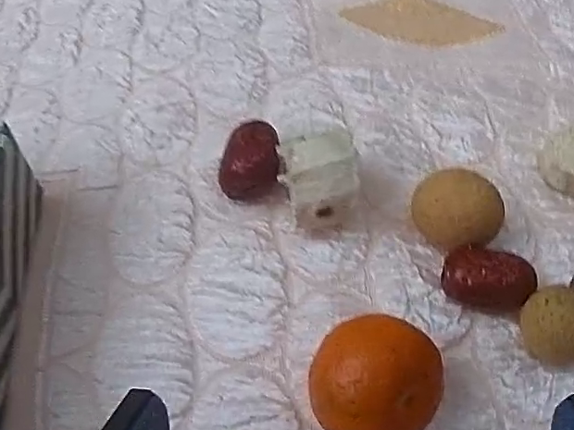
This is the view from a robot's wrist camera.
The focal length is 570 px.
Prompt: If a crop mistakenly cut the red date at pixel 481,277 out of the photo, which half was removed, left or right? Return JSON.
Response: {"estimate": "right"}

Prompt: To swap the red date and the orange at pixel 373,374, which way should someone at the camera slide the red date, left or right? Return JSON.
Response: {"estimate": "left"}

